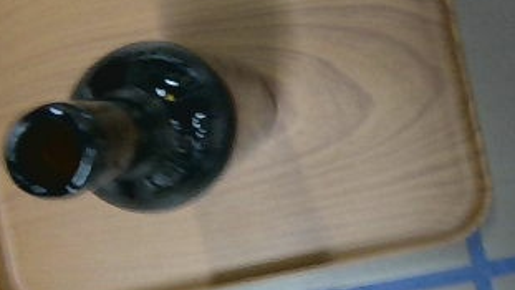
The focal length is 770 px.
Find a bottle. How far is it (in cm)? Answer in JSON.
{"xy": [143, 135], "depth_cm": 27.1}
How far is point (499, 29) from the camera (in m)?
0.465
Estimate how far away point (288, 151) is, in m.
0.471
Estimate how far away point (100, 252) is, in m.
0.481
